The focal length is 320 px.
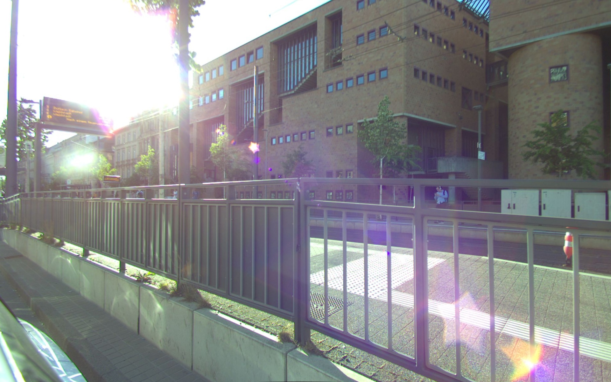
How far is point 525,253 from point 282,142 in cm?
3452

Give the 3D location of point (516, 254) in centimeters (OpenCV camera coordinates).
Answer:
(516, 151, 759)

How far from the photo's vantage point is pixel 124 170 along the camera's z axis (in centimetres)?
6932

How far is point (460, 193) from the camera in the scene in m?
32.6

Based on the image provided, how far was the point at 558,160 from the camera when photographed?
1882 centimetres

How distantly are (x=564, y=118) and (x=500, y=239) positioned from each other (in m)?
14.0

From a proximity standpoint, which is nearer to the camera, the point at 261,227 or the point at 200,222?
the point at 261,227

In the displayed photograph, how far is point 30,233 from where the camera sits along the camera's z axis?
752 centimetres

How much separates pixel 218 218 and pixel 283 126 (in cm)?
2015

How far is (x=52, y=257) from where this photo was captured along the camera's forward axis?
17.7 ft

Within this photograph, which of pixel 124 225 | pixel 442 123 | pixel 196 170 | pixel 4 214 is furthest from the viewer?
pixel 196 170

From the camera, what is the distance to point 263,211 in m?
20.8

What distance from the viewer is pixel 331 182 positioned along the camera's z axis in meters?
32.3

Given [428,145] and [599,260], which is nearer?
[599,260]

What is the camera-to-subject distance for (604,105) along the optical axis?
23.2 m

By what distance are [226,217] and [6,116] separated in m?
11.0

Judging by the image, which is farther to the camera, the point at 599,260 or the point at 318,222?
the point at 318,222

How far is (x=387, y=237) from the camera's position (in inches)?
432

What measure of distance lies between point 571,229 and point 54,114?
1594 cm

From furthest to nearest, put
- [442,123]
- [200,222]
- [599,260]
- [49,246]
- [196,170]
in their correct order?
[196,170] > [442,123] > [200,222] > [599,260] > [49,246]

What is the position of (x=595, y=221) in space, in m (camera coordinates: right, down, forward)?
(9.59, 0.98, 10.33)

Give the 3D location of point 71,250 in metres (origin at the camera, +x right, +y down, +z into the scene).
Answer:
(-3.72, 0.95, 5.15)

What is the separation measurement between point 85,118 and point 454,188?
29.3m
